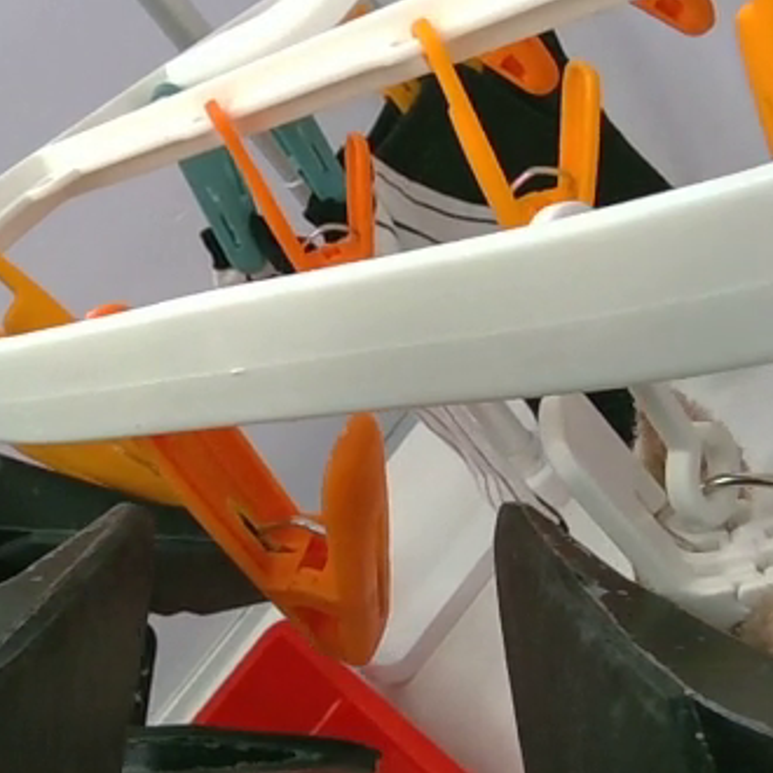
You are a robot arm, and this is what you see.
- Does the extended centerline of the gripper come within 5 centimeters of the orange clip near (343, 546)? Answer in JSON.
- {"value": true}
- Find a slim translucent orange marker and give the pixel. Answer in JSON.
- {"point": null}
